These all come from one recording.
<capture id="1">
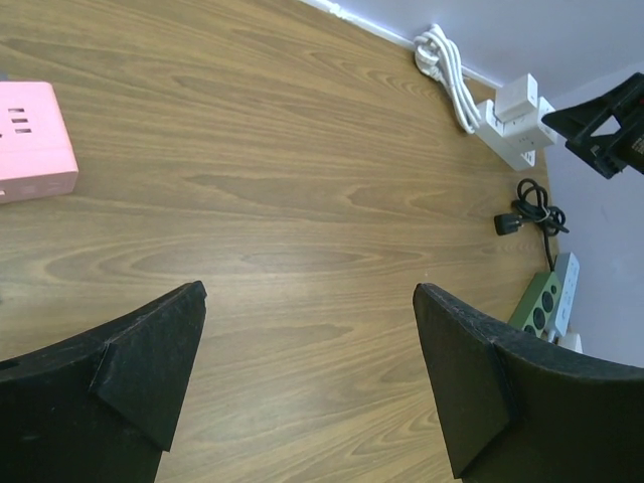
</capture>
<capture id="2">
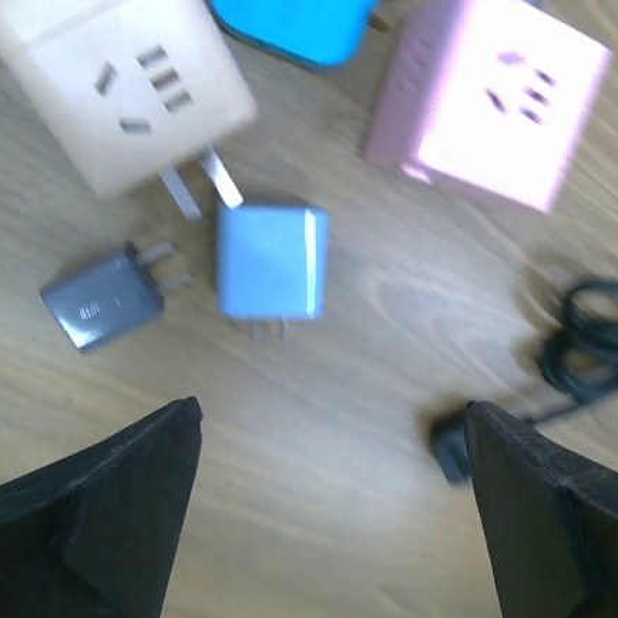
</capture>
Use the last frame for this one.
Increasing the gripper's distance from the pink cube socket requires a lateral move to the left.
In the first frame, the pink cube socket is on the left.
